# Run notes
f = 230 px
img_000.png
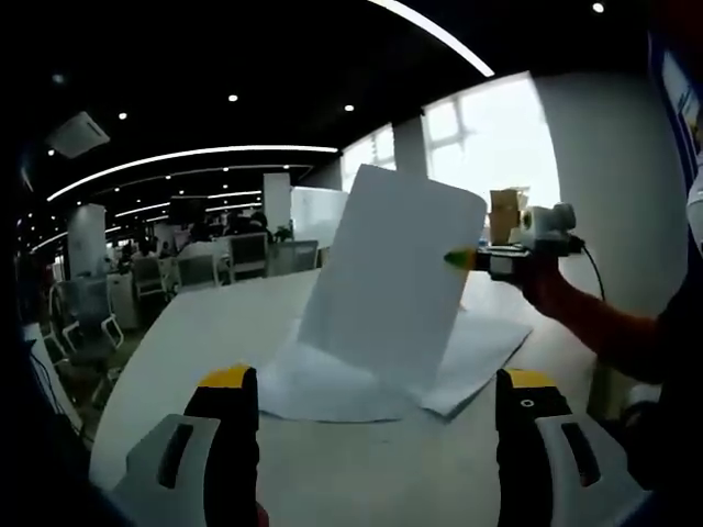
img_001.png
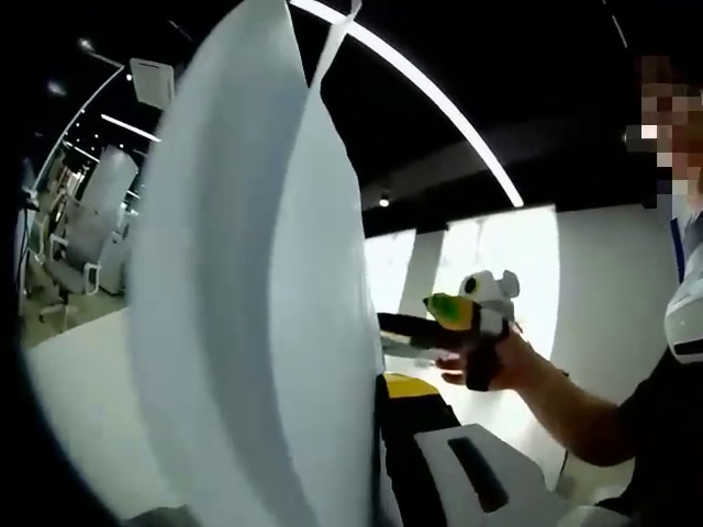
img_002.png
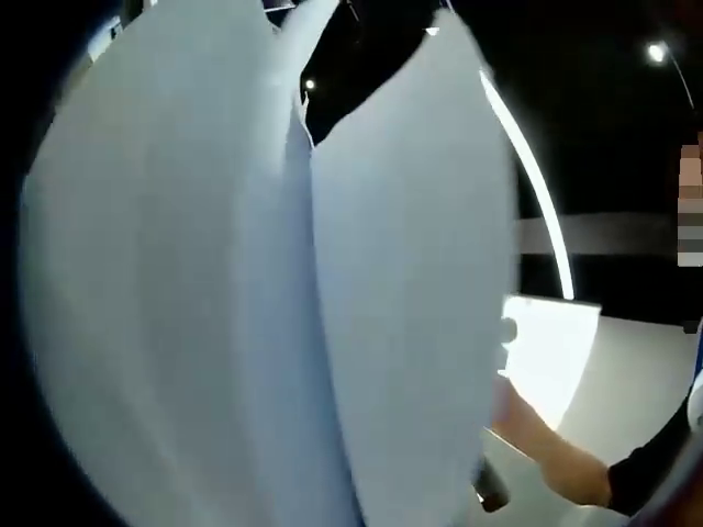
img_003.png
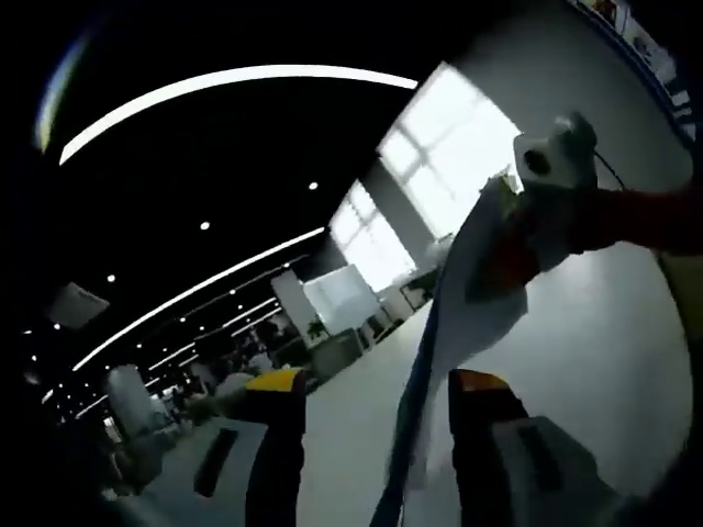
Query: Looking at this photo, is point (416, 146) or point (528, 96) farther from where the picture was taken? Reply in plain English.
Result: That's point (416, 146).
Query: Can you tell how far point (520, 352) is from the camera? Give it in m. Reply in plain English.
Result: I'd say 0.37 meters.
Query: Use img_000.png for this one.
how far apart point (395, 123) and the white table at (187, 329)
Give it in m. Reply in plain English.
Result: It's about 3.81 meters.
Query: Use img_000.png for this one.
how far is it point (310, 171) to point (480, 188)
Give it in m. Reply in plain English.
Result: 5.02 meters or so.
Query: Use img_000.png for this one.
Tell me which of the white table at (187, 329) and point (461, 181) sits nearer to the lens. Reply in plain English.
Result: Pretty sure it's the white table at (187, 329).
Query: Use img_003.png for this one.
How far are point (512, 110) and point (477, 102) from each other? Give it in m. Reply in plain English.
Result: That's roughly 0.41 meters.
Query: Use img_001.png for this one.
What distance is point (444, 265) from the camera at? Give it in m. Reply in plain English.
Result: The camera is 3.30 meters from point (444, 265).
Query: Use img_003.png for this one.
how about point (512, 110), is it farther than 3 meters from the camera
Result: no
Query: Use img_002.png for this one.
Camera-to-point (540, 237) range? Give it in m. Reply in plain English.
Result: Somewhere near 2.07 meters.
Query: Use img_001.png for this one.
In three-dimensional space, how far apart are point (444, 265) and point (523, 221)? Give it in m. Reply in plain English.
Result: 1.33 meters or so.
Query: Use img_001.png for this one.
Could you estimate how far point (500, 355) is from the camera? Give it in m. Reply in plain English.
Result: About 0.24 meters from the camera.
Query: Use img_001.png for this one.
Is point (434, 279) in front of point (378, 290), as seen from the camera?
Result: yes
